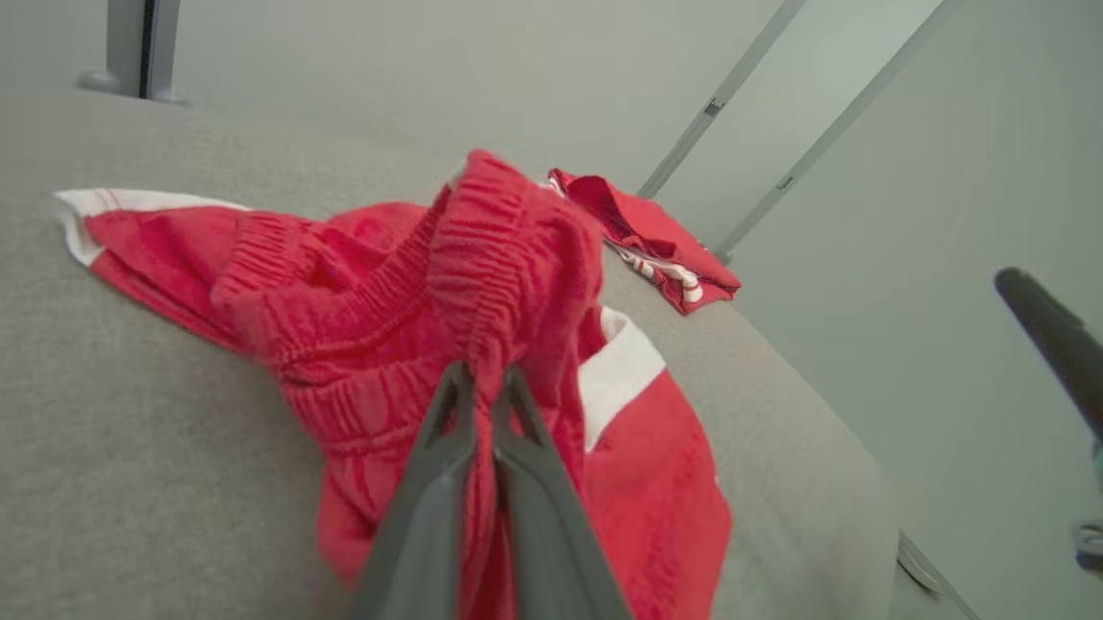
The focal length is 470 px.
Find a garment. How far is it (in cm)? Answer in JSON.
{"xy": [652, 242], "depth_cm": 43.2}
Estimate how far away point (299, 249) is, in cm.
18.0
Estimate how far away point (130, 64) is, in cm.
49.7
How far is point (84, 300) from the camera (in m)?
0.154
